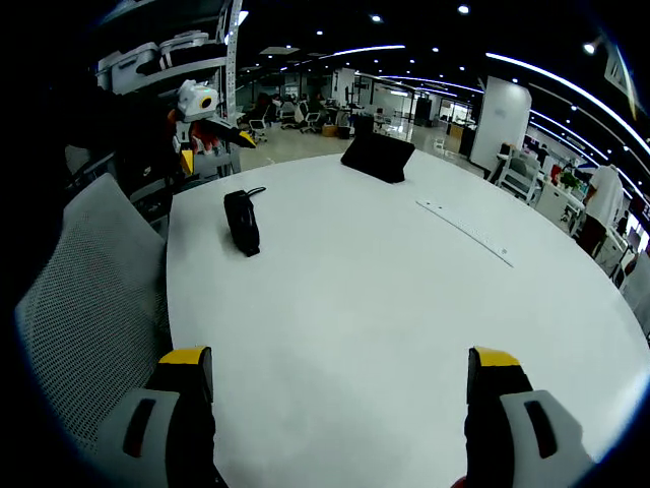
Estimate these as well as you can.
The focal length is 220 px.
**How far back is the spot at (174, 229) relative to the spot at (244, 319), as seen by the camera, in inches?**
5.6 in.

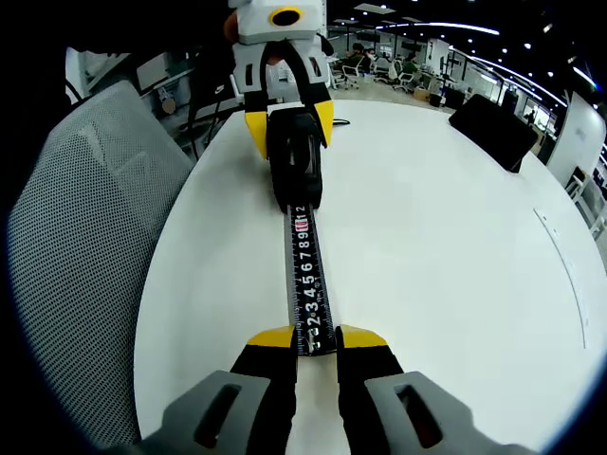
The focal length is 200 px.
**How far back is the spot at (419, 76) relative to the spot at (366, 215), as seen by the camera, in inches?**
117.2 in.

